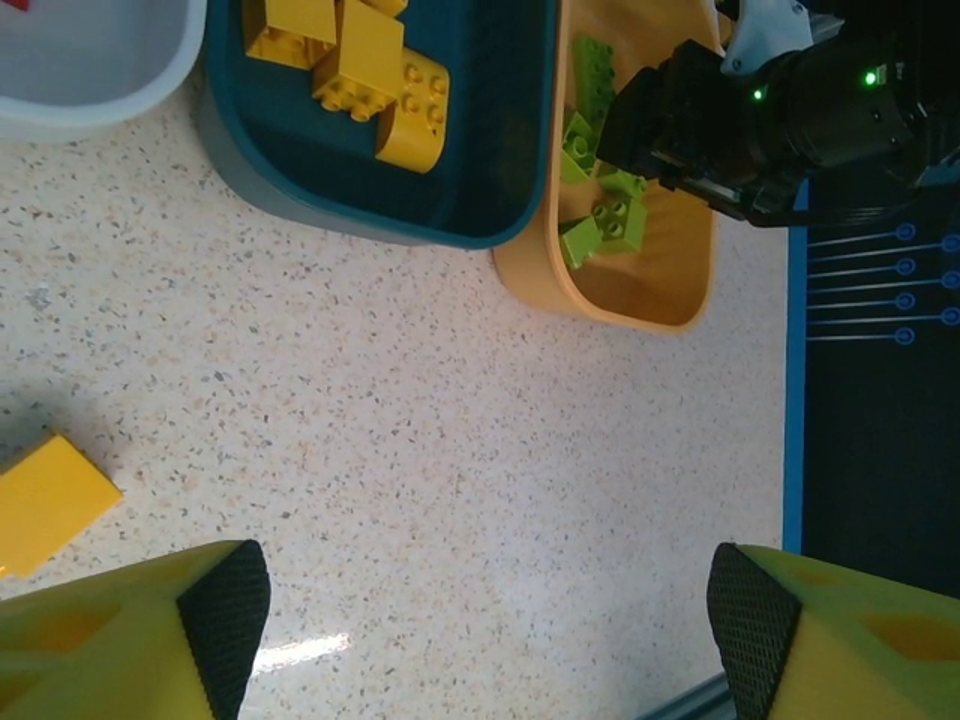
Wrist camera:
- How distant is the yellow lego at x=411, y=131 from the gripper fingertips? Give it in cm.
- ~26.2 centimetres
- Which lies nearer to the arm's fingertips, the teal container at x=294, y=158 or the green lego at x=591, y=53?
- The teal container
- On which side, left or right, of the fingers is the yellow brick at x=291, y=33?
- Left
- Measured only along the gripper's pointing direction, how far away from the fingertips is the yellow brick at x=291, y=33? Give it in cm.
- ~22.0 centimetres
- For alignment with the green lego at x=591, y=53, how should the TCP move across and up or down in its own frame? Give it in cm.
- Right: 7.0 centimetres and up: 7.9 centimetres
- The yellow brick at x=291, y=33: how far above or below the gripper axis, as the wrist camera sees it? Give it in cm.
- Up: 8.5 centimetres
